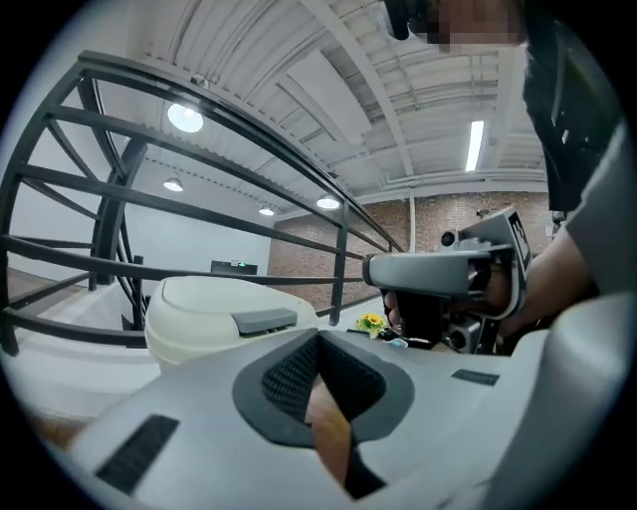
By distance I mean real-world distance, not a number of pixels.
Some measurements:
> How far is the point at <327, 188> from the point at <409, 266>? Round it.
around 0.9m
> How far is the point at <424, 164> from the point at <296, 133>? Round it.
around 3.2m
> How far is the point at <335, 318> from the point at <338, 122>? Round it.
around 2.9m
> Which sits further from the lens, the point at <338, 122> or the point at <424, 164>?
the point at <424, 164>
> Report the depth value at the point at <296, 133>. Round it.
around 2.8m
